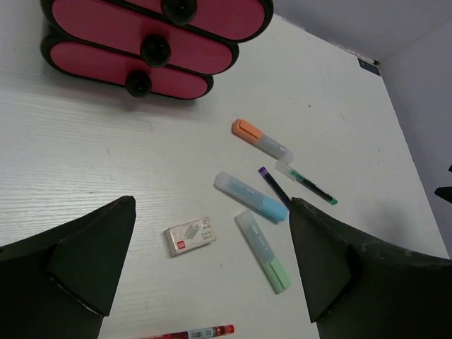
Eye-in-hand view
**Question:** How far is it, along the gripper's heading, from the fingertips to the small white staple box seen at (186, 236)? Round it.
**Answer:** 6 cm

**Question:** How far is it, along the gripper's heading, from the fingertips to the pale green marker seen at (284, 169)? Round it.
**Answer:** 21 cm

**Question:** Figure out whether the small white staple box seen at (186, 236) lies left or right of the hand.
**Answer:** left

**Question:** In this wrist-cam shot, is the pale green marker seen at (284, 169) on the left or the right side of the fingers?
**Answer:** right

